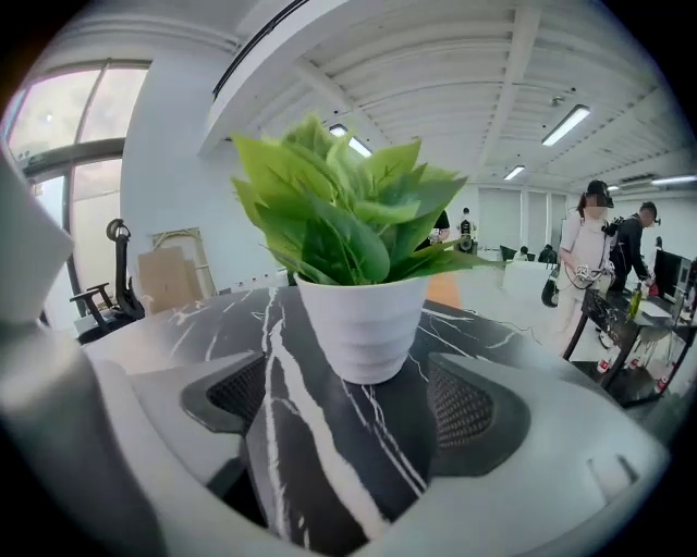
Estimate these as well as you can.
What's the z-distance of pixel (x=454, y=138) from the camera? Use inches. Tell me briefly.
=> From where the picture was taken, pixel (x=454, y=138) is about 89.6in away.
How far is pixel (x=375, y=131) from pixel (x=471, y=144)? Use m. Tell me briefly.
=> The estimated distance from pixel (x=471, y=144) to pixel (x=375, y=131) is 2.046m.
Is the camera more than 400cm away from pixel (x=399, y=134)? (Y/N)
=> N
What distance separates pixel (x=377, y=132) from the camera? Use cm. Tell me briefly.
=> From the lens, pixel (x=377, y=132) is about 228.6cm away.
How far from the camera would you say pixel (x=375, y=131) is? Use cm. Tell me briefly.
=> In this image, the depth of pixel (x=375, y=131) is roughly 225.2cm.
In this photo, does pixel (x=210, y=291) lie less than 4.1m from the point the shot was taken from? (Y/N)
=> Y
